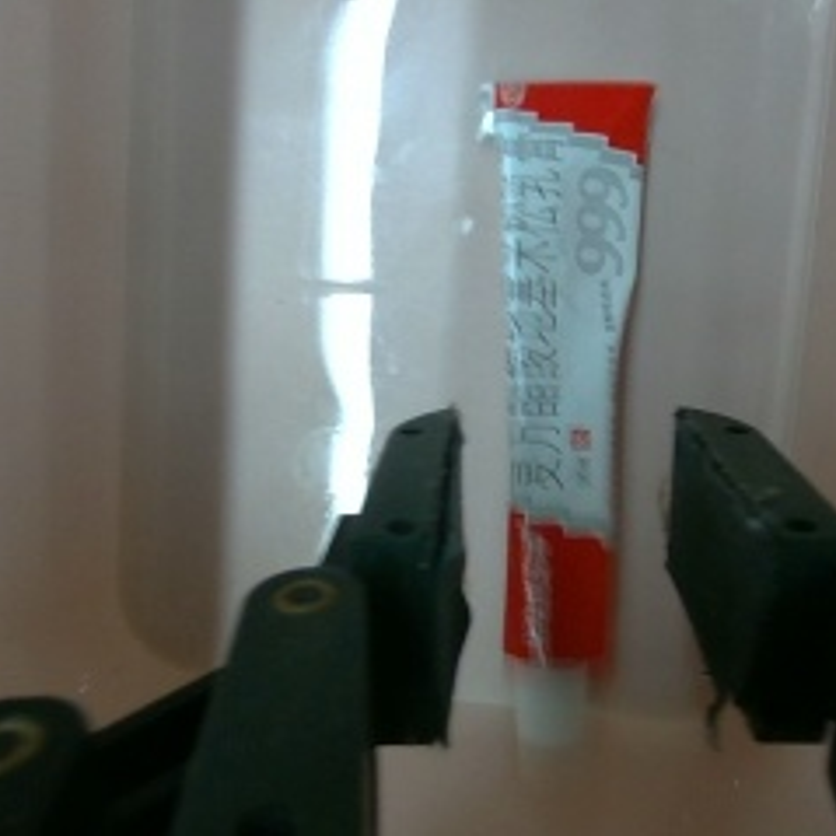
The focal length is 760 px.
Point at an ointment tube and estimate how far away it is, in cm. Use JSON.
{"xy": [568, 400], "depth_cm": 15.7}
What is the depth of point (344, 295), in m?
0.163
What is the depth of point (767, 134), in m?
0.154
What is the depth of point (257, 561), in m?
0.171
